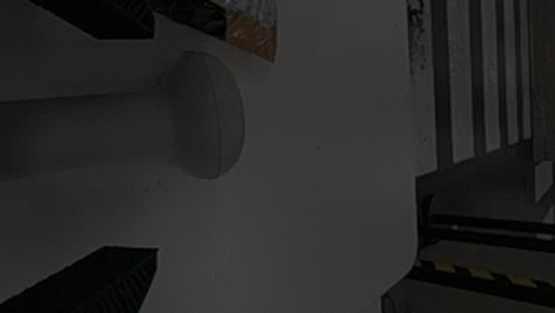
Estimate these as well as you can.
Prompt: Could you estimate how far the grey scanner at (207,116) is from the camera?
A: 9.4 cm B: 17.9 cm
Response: B

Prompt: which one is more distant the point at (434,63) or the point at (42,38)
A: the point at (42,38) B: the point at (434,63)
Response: B

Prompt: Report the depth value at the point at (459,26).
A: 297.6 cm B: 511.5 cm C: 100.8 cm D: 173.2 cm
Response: A

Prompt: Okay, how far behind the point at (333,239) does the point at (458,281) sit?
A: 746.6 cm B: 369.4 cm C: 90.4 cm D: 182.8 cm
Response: C

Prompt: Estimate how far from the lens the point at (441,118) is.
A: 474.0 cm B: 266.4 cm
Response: B

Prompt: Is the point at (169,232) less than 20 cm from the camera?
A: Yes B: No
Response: B

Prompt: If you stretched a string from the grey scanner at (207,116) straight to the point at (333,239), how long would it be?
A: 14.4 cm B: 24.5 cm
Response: B

